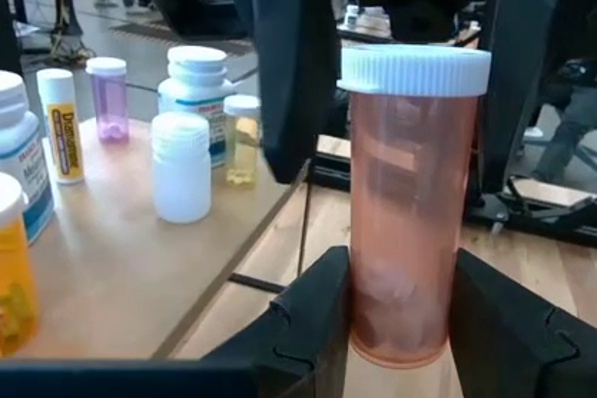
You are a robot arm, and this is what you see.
What's the grasp width for the white bottle near <182, 171>?
=> 33 mm
Need the white bottle near <182, 171>'s length.
=> 66 mm
